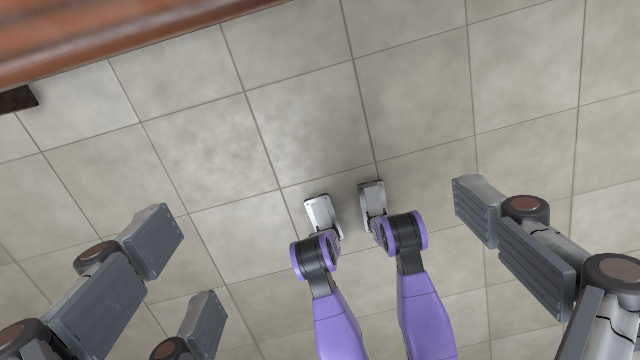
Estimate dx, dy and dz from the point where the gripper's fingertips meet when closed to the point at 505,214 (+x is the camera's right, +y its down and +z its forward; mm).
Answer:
(66, -13, -40)

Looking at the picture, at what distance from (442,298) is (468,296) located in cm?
11.9

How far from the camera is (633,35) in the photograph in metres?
0.98

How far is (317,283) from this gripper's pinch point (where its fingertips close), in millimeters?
580

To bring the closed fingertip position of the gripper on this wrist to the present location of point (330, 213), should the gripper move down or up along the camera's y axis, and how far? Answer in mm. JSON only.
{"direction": "down", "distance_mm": 101}

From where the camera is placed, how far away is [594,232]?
1287 millimetres

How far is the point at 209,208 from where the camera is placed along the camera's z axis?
1155 mm

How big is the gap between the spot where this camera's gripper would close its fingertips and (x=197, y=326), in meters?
0.07

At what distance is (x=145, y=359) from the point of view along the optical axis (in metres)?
1.46

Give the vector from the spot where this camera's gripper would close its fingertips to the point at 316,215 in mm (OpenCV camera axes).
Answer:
(-14, 106, 994)

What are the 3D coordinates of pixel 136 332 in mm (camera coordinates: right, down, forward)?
(-821, 682, 1384)

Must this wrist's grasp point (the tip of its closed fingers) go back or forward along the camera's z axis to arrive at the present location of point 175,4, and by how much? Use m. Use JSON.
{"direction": "forward", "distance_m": 0.101}

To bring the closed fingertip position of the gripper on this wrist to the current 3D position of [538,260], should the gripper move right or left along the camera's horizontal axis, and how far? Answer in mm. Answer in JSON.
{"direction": "right", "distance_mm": 63}

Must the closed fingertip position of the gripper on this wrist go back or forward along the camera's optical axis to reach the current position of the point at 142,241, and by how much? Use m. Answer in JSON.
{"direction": "back", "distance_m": 0.033}

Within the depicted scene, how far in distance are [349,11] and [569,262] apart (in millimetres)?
978

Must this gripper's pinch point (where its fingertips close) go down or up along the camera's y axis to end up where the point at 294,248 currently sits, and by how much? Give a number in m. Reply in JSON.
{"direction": "down", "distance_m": 0.132}

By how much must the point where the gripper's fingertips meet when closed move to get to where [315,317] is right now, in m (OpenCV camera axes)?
(-0.011, 0.279, 0.532)

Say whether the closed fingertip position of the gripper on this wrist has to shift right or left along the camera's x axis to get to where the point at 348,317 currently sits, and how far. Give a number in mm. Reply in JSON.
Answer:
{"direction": "right", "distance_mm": 61}

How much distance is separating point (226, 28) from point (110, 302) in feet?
3.21

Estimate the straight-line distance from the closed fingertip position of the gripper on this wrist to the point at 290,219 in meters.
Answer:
1.05
